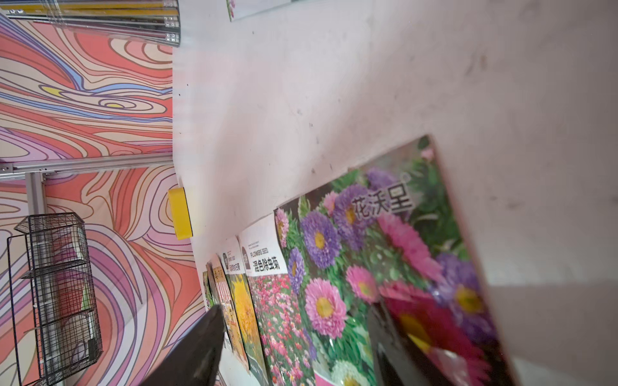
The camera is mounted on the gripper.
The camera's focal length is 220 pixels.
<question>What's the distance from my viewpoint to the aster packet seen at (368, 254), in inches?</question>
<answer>3.8 in</answer>
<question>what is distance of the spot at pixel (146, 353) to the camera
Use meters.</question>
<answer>0.672 m</answer>
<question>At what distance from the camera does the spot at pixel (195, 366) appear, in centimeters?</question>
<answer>6.3 cm</answer>
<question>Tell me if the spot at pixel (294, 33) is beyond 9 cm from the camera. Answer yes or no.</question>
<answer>yes</answer>
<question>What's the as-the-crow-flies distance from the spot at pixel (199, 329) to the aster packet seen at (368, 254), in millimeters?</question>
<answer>71 mm</answer>
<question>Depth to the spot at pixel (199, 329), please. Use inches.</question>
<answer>3.0 in</answer>
